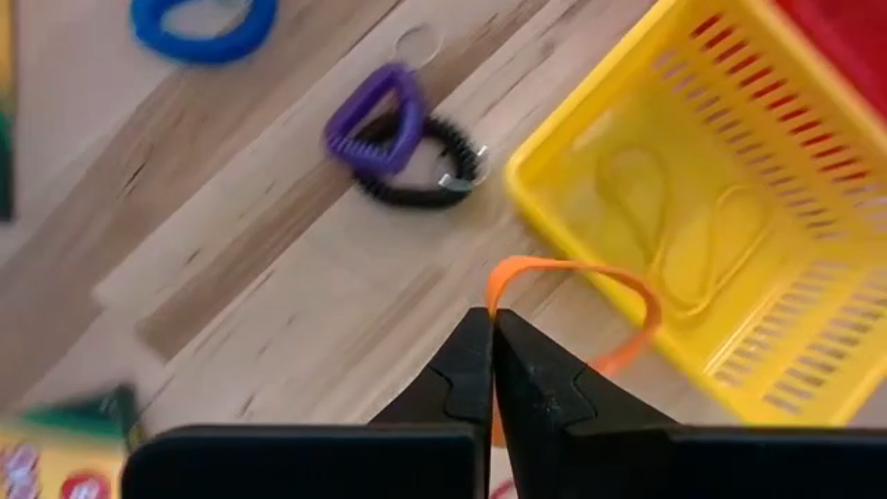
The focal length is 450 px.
Work out how much the end effector should move sideways and vertically to point at the yellow basket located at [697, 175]. Give it in meters.
=> 0.109 m to the right and 0.018 m up
How far forward must the end effector still travel before its fingertips come level with the yellow basket? Give it in meters.
=> roughly 0.116 m
